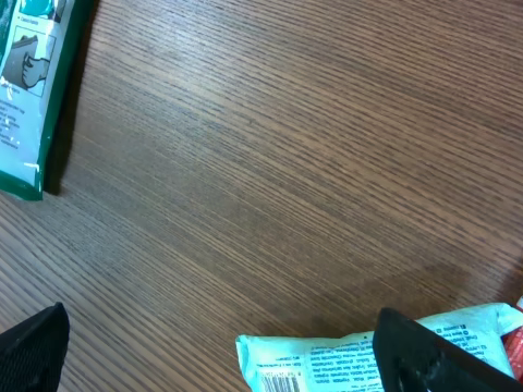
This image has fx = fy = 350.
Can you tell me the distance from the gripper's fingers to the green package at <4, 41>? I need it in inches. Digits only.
10.2

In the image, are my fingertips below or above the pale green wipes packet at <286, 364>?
Above.

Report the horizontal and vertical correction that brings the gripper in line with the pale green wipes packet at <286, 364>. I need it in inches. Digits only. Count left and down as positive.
(-1.2, +2.9)

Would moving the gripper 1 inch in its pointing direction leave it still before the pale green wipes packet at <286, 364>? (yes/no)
Yes.

